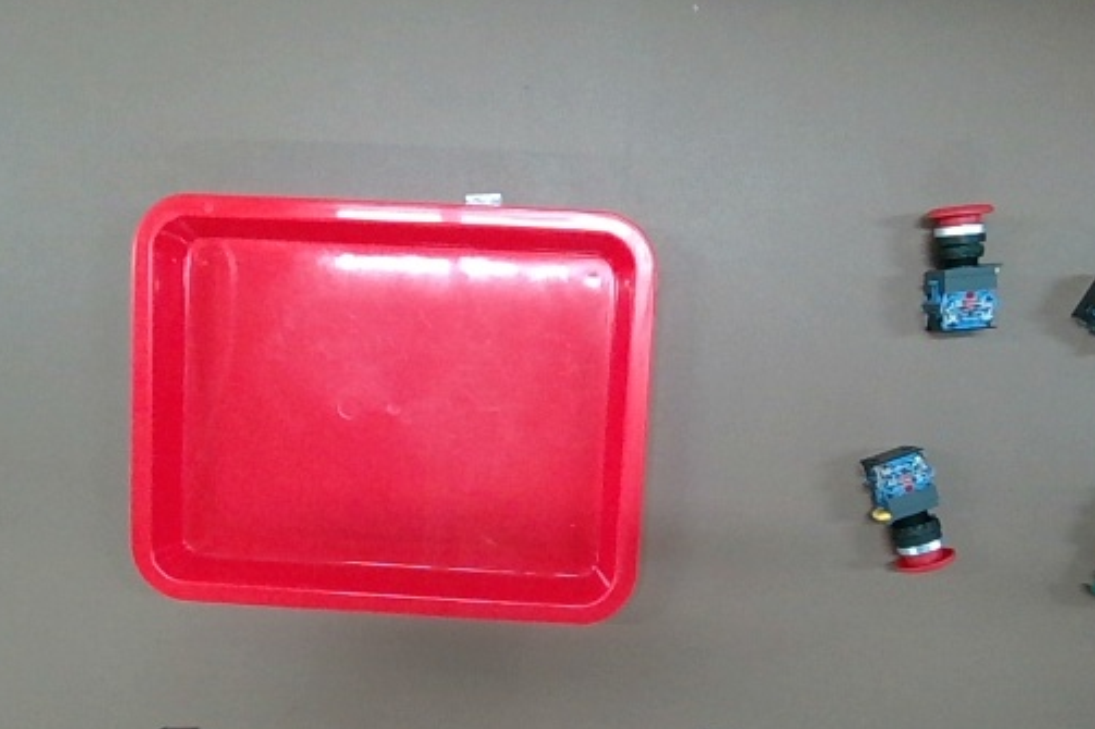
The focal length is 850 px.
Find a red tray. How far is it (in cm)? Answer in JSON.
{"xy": [392, 394], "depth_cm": 56.5}
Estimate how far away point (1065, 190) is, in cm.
54.0
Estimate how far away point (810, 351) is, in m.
0.556
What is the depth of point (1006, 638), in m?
0.570
